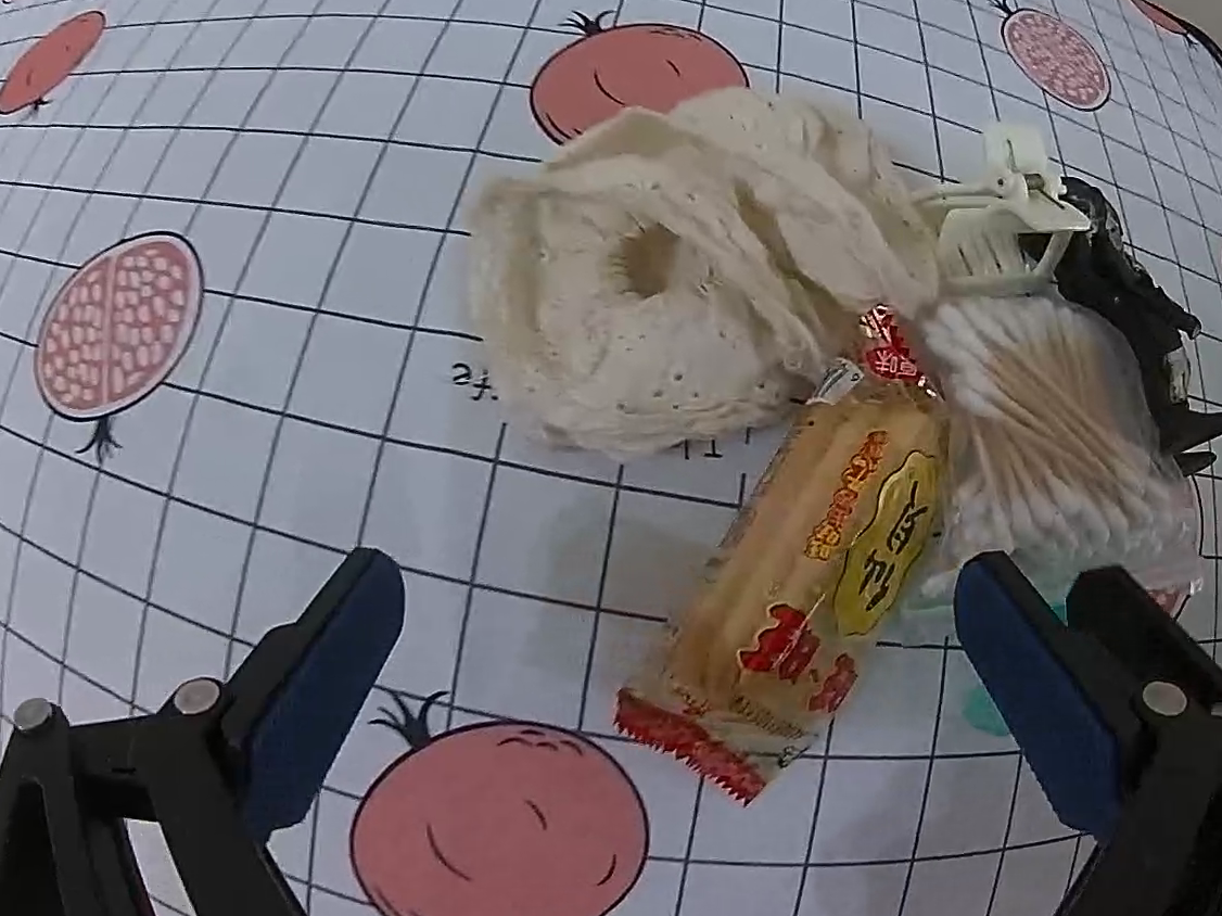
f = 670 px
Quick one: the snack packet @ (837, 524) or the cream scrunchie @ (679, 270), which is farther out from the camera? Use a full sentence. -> In this photo, of the cream scrunchie @ (679, 270) and the snack packet @ (837, 524), the more distant one is the cream scrunchie.
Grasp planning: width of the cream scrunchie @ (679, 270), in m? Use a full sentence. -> The width across the cream scrunchie @ (679, 270) works out to 0.07 metres.
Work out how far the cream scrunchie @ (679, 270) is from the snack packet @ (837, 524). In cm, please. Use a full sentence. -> Measured point to point, the cream scrunchie @ (679, 270) and the snack packet @ (837, 524) are 6 centimetres apart.
